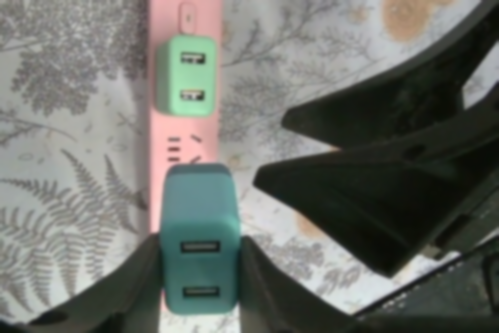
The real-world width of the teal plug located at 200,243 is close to 2.5 centimeters.
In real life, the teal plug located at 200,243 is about 5.4 centimeters long.
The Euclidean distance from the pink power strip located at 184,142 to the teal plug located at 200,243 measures 13.5 centimeters.
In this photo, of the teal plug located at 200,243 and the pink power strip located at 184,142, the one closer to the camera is the teal plug.
